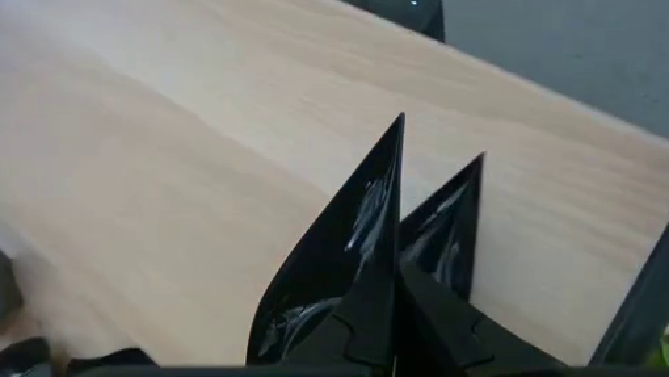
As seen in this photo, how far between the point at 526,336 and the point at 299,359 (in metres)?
0.120

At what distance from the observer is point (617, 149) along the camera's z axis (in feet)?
0.521

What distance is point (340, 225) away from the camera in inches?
5.12

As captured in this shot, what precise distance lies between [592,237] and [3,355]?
1.503 ft

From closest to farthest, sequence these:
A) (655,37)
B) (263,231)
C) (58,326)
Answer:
(263,231) → (58,326) → (655,37)

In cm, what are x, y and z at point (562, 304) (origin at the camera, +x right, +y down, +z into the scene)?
(8.2, 4.2, 14.8)

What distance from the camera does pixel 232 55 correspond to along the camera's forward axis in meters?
0.220

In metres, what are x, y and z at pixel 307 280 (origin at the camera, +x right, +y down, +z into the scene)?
(-0.008, 0.028, 0.128)

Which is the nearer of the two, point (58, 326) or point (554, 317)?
point (554, 317)

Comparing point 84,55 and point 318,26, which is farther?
point 84,55

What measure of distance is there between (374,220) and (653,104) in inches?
48.28

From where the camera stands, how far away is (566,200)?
0.156 metres

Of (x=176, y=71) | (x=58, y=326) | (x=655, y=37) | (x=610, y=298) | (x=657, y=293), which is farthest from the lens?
(x=655, y=37)

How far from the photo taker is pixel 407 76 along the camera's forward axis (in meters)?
0.191

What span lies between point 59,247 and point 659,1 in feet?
4.741

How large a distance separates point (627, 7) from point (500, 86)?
1272 mm

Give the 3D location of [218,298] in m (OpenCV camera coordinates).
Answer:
(-0.051, 0.048, 0.186)

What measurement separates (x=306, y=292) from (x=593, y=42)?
1292mm

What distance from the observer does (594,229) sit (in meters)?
0.151

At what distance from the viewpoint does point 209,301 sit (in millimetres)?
187

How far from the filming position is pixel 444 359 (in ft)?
0.212

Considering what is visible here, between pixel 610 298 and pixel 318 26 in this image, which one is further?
pixel 318 26

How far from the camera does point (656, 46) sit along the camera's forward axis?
1073mm
